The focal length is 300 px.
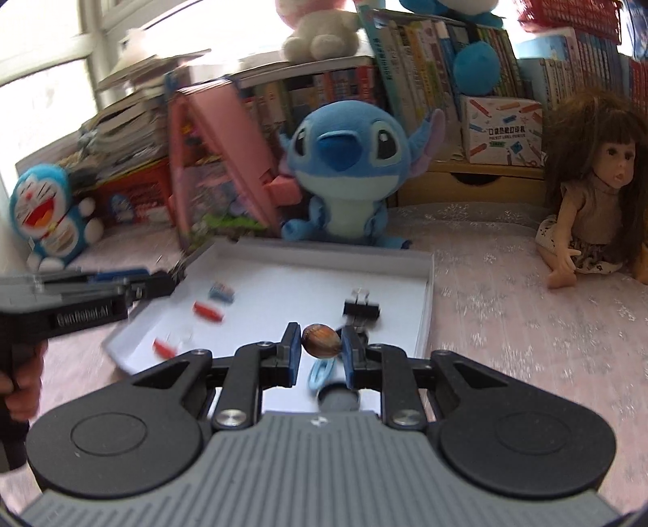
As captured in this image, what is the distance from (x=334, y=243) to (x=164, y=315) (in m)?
0.23

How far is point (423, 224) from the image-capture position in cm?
39.9

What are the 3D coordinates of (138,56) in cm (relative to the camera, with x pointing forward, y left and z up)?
(39.4, 34.4, 38.1)

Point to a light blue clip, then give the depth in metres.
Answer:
[321,375], 0.231 metres

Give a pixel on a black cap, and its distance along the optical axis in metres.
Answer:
(338, 399), 0.212 metres

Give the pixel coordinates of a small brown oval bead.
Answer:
[321, 339]

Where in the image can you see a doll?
(595, 191)

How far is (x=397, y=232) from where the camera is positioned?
399 millimetres

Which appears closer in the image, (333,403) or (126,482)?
(126,482)

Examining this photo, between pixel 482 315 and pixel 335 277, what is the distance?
0.17 meters

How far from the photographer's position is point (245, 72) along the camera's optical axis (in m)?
0.40

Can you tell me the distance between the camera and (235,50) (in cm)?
51.4

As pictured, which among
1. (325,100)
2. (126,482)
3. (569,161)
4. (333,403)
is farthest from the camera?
(325,100)

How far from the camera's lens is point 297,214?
409 millimetres

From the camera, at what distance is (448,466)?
0.04 metres

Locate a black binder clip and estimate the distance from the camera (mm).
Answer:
(361, 309), 275 mm

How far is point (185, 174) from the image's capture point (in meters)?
0.38

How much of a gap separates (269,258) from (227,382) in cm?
31.9

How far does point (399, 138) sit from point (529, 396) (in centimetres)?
31.1

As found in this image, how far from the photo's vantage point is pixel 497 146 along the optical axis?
35.0 centimetres

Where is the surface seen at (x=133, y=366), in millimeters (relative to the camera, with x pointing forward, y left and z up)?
(261, 200, -114)

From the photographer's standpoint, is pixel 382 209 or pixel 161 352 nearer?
pixel 161 352
